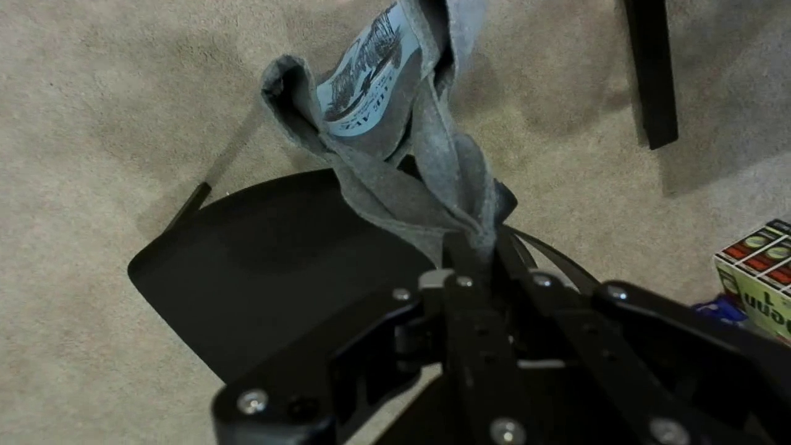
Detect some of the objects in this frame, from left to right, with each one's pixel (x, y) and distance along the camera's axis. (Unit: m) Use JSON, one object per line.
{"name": "black chair", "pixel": [240, 277], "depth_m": 0.718}
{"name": "black table leg", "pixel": [647, 23], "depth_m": 1.084}
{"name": "green carton box", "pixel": [754, 271], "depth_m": 1.335}

